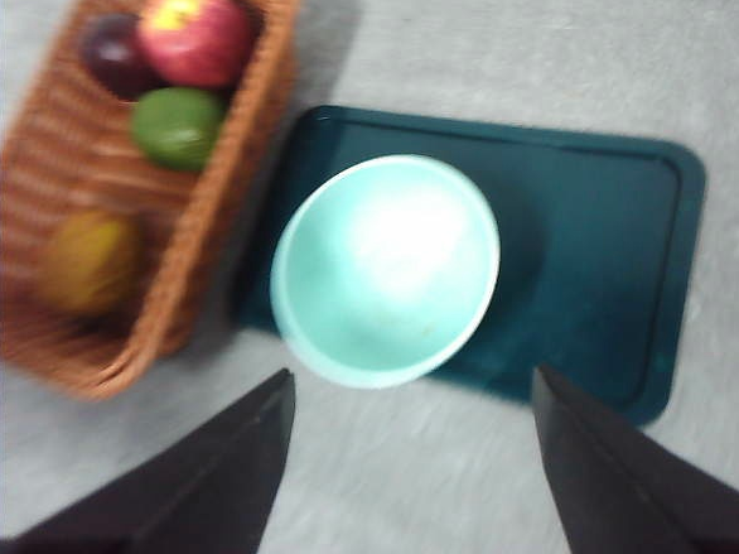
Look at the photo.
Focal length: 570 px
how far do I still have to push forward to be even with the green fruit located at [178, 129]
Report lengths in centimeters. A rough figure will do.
Approx. 27 centimeters.
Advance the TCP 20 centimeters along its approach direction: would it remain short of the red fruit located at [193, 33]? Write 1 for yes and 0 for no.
1
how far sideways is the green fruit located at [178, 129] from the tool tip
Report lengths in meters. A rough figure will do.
It's 0.15 meters left.
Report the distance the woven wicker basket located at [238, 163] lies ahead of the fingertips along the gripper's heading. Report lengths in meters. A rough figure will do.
Roughly 0.26 meters.
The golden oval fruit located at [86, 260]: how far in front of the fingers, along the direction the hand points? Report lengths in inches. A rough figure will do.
Around 9 inches to go.
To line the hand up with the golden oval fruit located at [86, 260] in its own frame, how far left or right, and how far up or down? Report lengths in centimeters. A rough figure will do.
It's 20 centimeters left and 6 centimeters down.
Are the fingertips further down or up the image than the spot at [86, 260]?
The fingertips are further down in the image.
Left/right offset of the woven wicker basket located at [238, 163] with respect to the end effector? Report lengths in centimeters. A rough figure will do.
Approximately 11 centimeters left.
